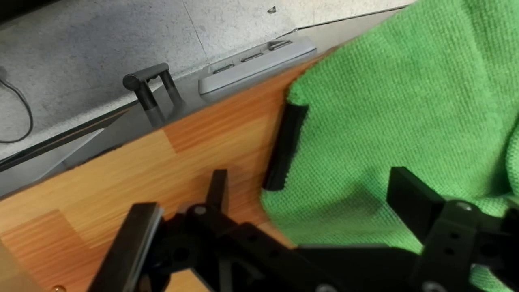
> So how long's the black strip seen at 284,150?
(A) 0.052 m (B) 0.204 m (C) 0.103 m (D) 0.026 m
(A)
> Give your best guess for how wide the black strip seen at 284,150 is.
0.013 m
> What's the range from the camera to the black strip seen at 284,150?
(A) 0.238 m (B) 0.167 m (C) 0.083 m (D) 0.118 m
(B)
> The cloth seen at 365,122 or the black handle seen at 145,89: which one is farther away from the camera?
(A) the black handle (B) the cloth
(A)
